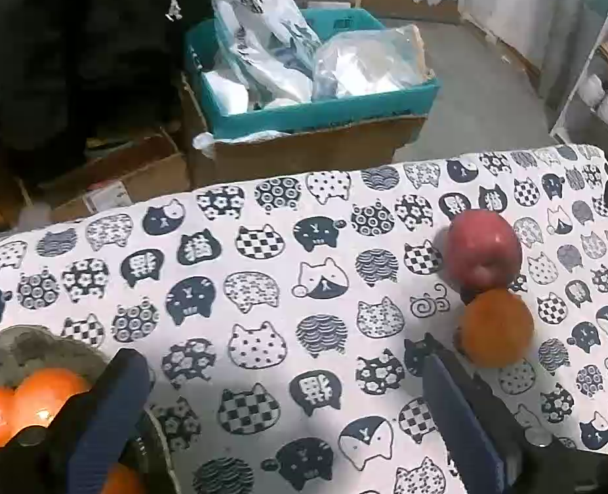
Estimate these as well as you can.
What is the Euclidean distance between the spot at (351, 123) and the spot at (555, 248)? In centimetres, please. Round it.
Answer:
Approximately 32 centimetres.
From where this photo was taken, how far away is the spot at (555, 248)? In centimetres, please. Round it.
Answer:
The depth is 39 centimetres.
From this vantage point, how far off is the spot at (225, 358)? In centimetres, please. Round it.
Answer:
26 centimetres.
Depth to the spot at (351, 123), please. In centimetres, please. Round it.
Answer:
Estimated at 54 centimetres.
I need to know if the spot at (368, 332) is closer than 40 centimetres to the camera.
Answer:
yes
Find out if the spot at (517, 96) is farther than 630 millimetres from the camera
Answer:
yes
